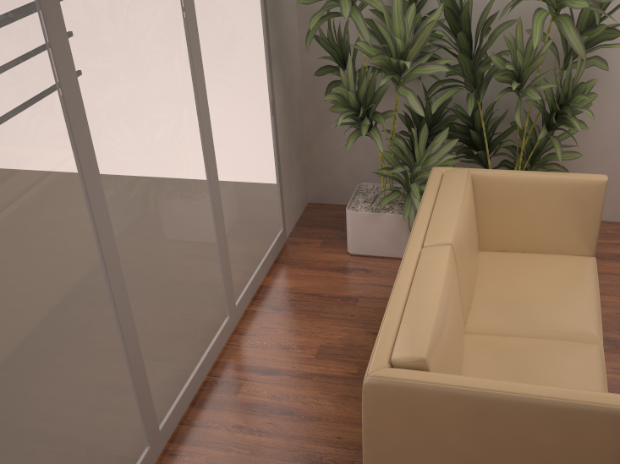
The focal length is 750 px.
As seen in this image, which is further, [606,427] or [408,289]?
[408,289]

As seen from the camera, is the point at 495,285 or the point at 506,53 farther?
the point at 506,53

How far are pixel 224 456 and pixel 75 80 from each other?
67.8 inches

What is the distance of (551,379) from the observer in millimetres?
2968

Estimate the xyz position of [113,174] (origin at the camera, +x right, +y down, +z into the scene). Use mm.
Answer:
(-723, -210, 2781)

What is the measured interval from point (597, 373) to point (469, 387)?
2.87ft

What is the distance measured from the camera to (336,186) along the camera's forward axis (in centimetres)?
539

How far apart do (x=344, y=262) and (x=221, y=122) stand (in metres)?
1.37

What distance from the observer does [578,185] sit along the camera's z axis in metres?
3.74

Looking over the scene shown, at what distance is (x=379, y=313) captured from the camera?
419 cm

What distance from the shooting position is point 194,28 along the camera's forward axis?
11.1 ft

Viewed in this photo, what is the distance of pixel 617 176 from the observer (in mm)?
4843

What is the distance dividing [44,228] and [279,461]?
1.50 meters

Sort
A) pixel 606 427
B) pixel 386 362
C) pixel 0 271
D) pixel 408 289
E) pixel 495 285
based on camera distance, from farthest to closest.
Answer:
pixel 495 285 > pixel 408 289 > pixel 386 362 > pixel 606 427 > pixel 0 271

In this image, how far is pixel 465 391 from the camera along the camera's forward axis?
2.40 metres

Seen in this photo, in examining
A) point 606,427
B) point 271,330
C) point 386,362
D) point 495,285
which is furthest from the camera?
point 271,330

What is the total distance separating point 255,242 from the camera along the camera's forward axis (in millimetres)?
4386

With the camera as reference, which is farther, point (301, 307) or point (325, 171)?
point (325, 171)

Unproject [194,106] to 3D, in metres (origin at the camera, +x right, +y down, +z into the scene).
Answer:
(-0.52, -0.56, 3.44)

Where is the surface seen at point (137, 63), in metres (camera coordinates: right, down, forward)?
(-0.66, -0.63, 2.92)

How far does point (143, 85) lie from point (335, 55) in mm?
1718

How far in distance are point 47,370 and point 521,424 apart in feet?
5.14

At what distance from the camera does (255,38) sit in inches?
164
